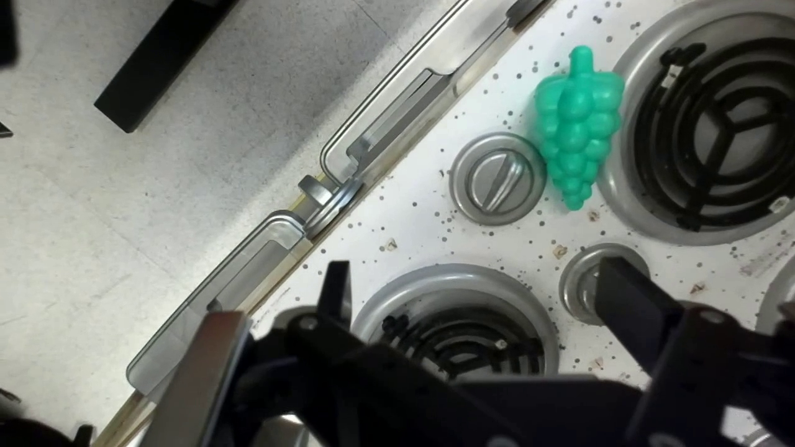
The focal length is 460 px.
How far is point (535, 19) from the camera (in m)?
0.235
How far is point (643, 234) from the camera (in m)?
0.260
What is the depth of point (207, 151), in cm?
82.2
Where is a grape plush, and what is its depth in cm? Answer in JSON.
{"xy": [574, 126], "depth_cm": 21.5}
